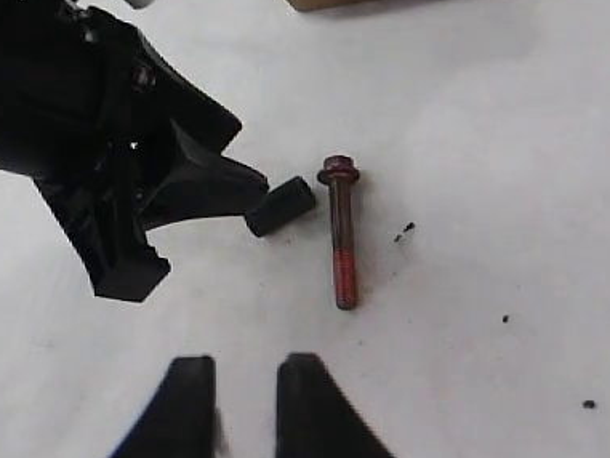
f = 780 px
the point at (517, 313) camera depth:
32 centimeters
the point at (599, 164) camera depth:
33 centimeters
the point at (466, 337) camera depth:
33 centimeters
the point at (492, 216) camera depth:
35 centimeters
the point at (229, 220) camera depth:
41 centimeters
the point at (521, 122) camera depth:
36 centimeters
